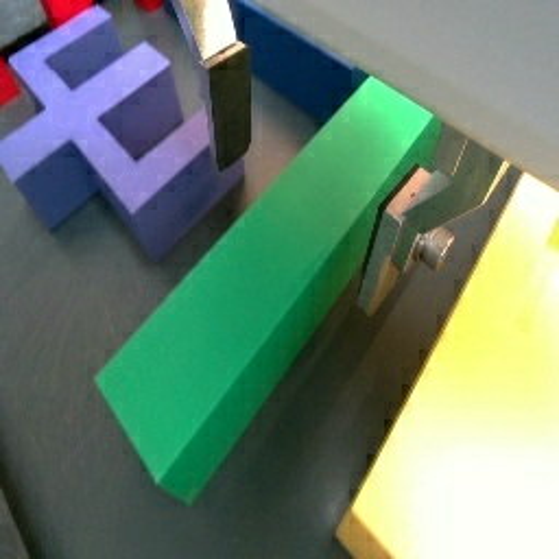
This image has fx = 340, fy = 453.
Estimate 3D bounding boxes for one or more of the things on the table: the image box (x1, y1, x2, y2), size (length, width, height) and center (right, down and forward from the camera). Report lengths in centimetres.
green rectangular block: [96, 79, 439, 504]; [16.6, 3.8, 3.6]; [0.8, -0.6, 15.4] cm

